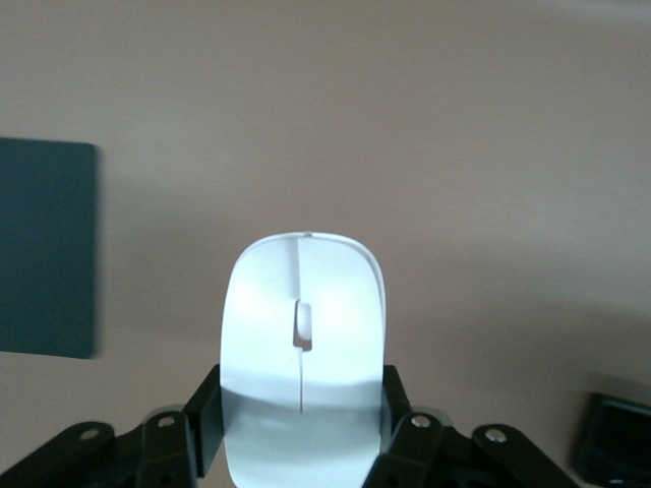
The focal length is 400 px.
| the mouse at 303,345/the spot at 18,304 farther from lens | the spot at 18,304 |
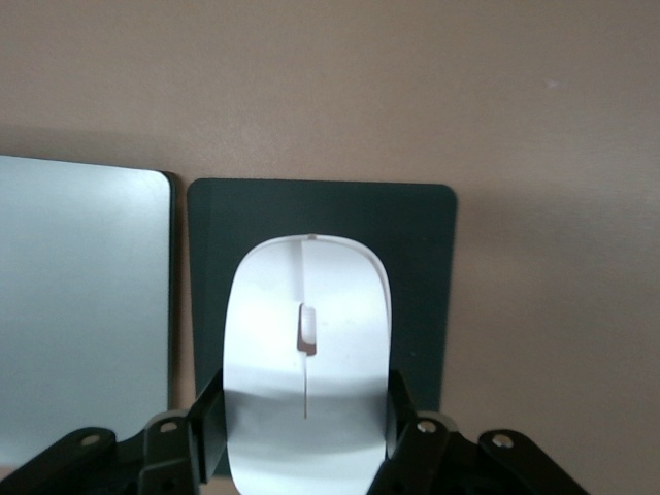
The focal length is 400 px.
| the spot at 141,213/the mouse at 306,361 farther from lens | the spot at 141,213 |
